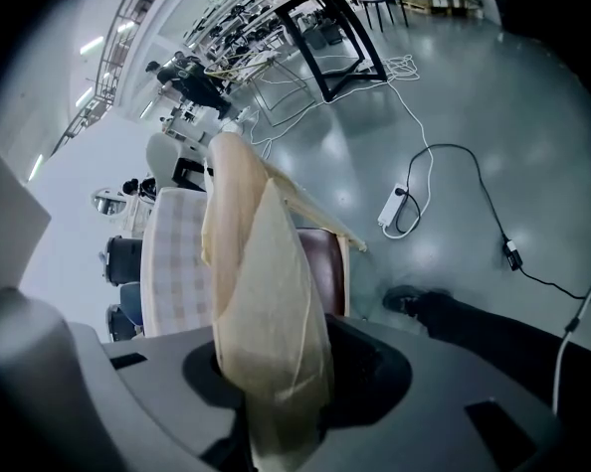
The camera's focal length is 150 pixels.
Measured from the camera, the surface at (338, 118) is 85.6cm away.
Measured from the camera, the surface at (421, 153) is 55.5cm away.
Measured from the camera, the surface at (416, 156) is 56.8cm away.
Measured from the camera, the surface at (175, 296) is 34.7cm away.
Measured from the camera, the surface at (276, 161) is 110.0cm away.
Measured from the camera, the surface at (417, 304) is 44.0cm away.
